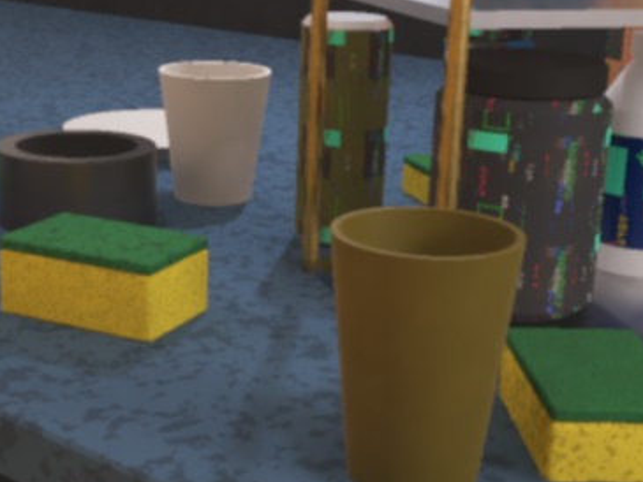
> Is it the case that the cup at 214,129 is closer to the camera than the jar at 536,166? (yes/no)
no
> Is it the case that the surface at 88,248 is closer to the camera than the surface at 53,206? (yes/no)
yes
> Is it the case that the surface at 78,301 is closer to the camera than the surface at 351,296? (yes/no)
no
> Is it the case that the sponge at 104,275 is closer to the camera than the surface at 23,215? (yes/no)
yes
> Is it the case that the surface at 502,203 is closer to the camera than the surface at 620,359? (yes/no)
no
